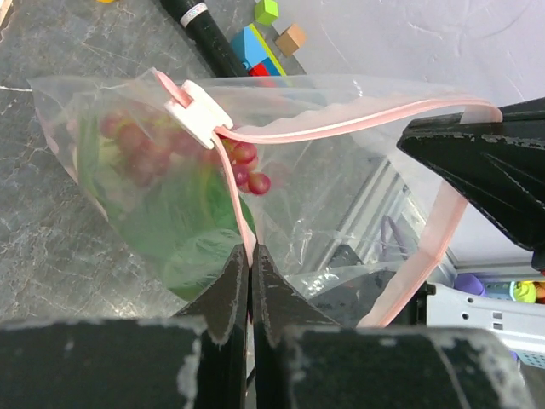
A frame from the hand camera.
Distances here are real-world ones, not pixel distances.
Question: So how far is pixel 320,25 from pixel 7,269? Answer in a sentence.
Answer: That's roughly 51.6 cm.

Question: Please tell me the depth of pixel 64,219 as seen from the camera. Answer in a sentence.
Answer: It's 33.1 cm away.

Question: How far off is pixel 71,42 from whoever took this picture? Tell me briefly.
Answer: 36.6 cm.

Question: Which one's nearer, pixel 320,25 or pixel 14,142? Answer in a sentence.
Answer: That's pixel 14,142.

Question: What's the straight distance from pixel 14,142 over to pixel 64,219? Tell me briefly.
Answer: Looks like 8.0 cm.

